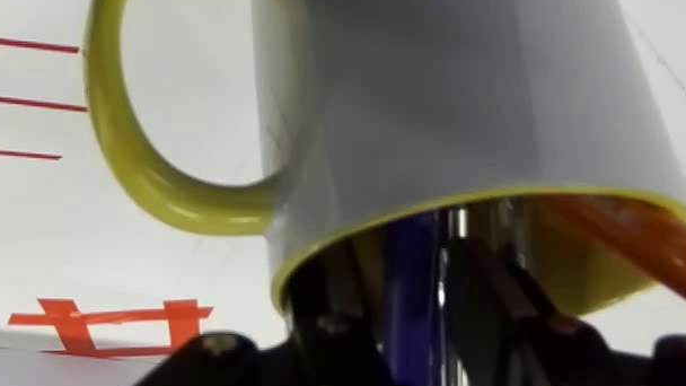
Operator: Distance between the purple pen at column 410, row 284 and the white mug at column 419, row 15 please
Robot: about 0.053 m
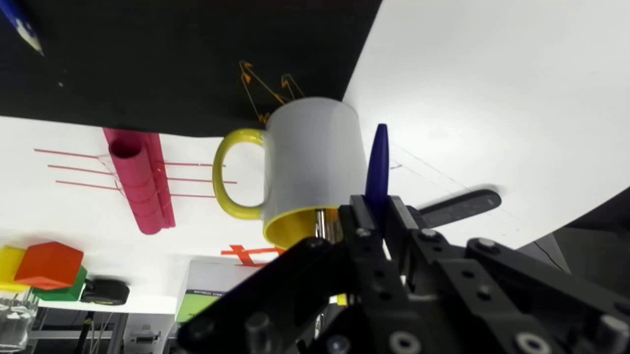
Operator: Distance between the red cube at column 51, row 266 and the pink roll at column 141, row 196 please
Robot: about 0.249 m
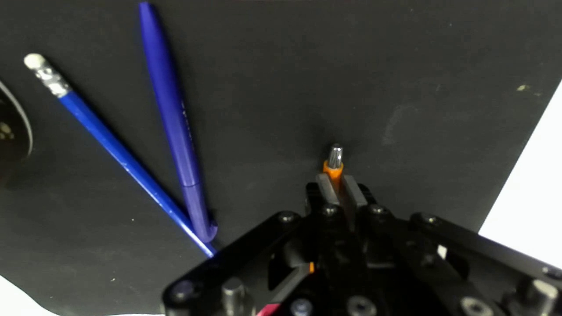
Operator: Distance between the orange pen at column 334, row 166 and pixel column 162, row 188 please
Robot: about 0.101 m
